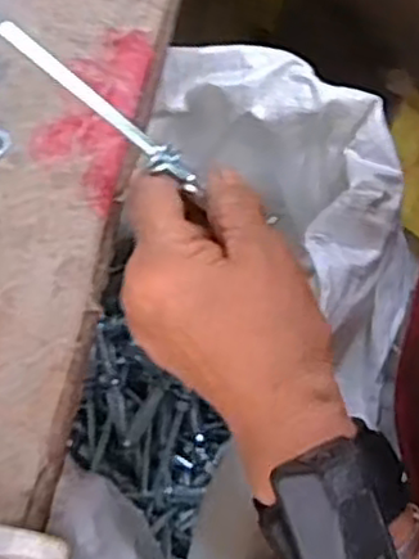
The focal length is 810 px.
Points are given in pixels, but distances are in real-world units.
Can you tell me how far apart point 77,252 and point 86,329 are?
0.03 meters

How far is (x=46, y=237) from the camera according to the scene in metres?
0.37

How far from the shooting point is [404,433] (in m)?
0.40

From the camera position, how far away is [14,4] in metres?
0.41

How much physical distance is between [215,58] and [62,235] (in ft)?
0.61

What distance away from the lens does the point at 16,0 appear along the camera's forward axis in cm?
41.0

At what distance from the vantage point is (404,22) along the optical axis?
0.57 meters

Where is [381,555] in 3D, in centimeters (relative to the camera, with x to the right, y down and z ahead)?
(5.9, 9.4, 27.7)

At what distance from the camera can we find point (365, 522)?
27.4 cm

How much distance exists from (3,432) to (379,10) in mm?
400

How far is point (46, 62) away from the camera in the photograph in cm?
34.1

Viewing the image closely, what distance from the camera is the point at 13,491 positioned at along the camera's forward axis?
0.34 m

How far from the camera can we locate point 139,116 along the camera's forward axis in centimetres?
38.7

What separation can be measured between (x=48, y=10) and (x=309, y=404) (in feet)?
0.77

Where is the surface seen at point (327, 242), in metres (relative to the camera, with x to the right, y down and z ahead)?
(0.072, -0.023, 0.487)

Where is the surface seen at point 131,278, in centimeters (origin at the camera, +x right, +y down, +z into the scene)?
(-3.1, -0.1, 33.5)
